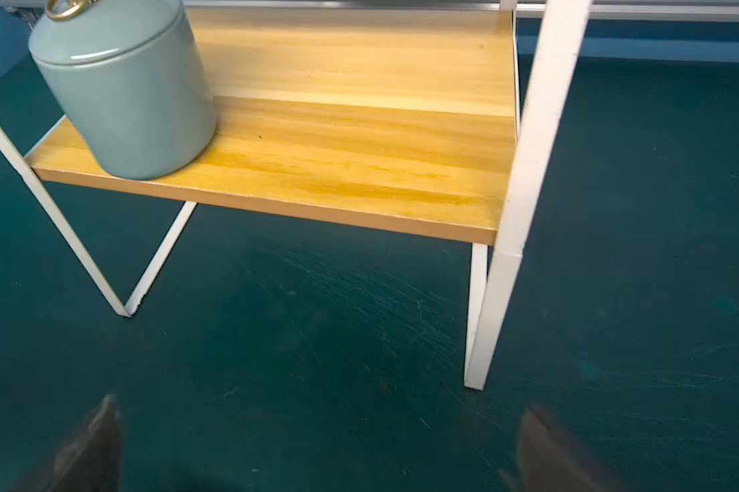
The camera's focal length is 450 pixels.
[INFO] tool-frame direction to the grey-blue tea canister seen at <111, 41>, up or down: up
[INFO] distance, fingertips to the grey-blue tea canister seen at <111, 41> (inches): 8
